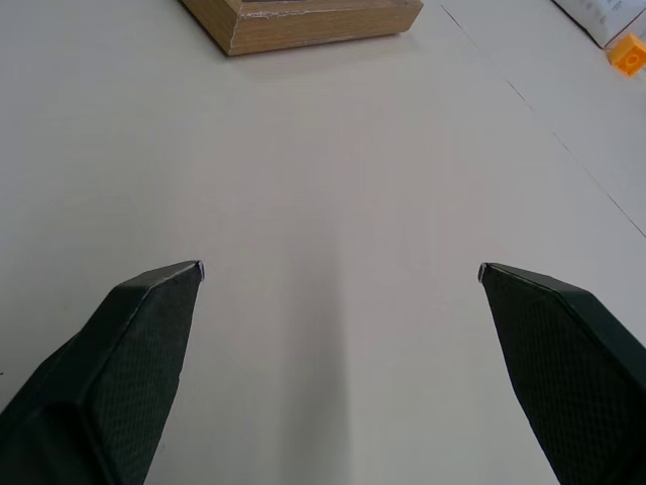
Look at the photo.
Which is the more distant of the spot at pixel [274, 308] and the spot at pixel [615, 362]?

spot at pixel [274, 308]

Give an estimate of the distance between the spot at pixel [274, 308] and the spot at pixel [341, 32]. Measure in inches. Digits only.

7.0

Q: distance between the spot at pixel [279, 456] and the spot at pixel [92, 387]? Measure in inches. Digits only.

3.2

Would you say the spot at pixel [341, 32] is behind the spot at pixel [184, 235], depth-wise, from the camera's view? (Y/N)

Y.

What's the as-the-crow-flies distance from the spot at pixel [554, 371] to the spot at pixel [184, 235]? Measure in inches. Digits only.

4.5

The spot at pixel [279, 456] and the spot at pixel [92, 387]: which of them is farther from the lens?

spot at pixel [279, 456]

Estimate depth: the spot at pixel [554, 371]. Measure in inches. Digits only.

2.8

